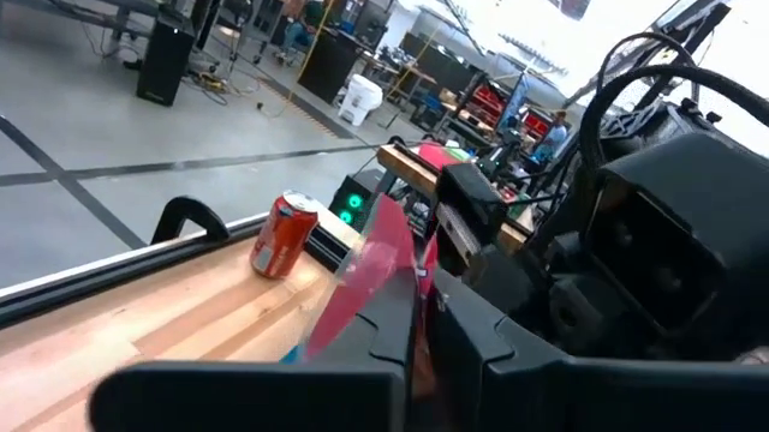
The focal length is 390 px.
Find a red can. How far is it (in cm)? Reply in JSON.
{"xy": [292, 220], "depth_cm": 53.2}
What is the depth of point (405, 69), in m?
5.111
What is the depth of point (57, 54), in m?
2.725
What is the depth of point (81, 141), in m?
2.073
